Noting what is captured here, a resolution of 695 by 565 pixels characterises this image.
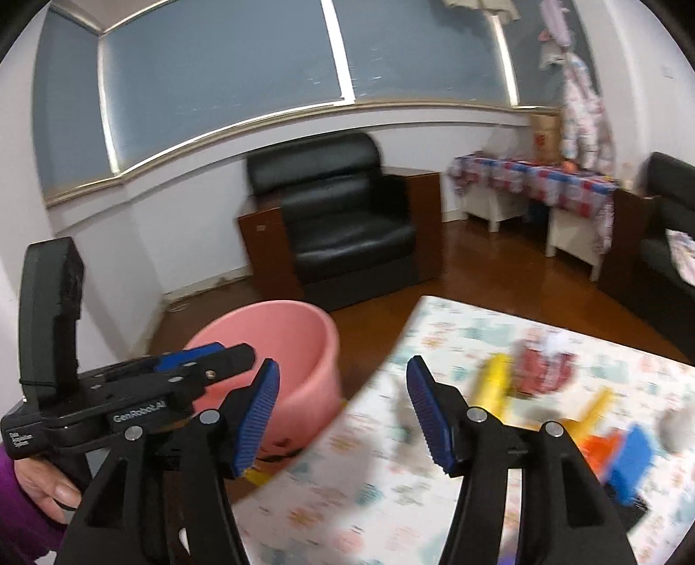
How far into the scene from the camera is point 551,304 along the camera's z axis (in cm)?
103.8

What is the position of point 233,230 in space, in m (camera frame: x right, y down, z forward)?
(-0.750, -0.349, 1.695)

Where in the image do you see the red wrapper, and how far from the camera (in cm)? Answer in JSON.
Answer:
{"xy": [544, 366], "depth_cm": 22.5}

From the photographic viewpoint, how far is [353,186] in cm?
150.1

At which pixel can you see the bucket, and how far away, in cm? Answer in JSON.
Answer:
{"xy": [293, 339], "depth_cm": 42.9}

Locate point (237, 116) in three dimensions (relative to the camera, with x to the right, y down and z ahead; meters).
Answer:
(-0.668, -1.026, 1.375)

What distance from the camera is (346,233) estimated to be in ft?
3.911

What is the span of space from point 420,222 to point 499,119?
5.361 feet

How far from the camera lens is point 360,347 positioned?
3.436 ft

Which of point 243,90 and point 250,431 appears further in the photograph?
point 243,90

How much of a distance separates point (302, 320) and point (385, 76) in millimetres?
1850

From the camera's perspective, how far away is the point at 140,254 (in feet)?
4.732

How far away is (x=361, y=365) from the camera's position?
38.09 inches

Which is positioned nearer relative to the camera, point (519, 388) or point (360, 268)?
point (519, 388)

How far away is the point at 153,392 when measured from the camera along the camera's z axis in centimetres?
9.1

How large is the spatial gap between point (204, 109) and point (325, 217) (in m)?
1.062

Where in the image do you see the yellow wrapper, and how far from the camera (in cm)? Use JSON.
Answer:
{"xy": [493, 384], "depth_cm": 23.4}

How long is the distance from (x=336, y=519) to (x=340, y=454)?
0.217 ft

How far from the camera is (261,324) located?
1.402 feet

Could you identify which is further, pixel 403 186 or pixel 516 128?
pixel 516 128
